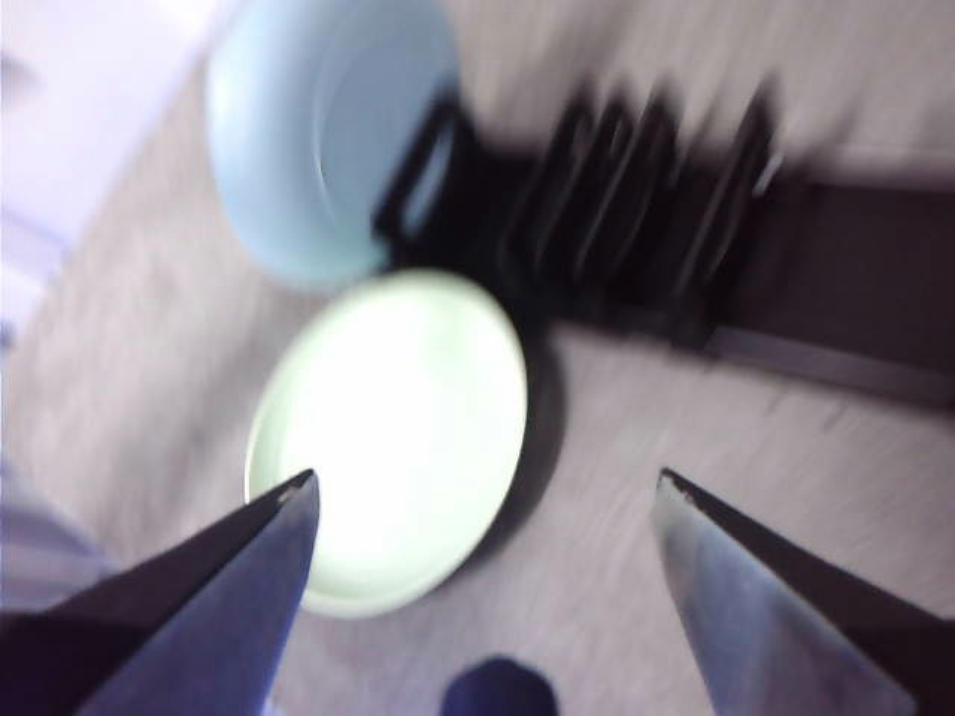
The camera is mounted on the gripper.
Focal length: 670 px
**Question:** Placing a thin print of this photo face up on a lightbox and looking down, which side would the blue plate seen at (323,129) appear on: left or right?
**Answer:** left

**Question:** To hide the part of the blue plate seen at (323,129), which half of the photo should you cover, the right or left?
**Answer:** left

